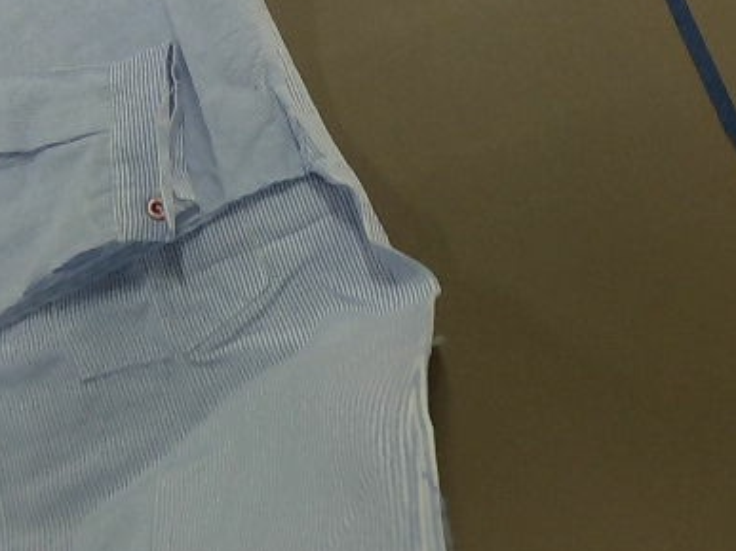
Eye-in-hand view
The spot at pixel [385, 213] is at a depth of 462 mm.
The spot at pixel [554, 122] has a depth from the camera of 462 mm.
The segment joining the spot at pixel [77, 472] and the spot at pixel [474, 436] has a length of 195 mm.
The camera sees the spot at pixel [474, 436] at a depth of 435 mm.
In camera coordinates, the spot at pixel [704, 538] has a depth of 413 mm.
